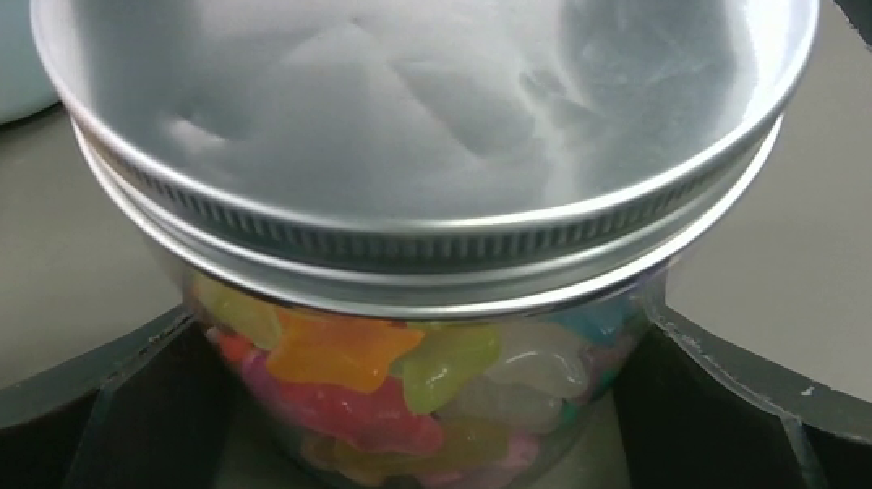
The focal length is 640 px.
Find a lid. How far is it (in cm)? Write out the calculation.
Position in the image: (384, 52)
Opposite edges: (42, 55), (806, 55)
Size in the image = 806 − 42 = 764 px
Real size ≈ 7.2 cm
Distance = focal length × real size ÷ size in the image = 640 × 7.2 ÷ 764 = 6.0 cm
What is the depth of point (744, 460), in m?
0.080
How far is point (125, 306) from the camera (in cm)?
15.7
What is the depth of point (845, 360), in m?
0.143
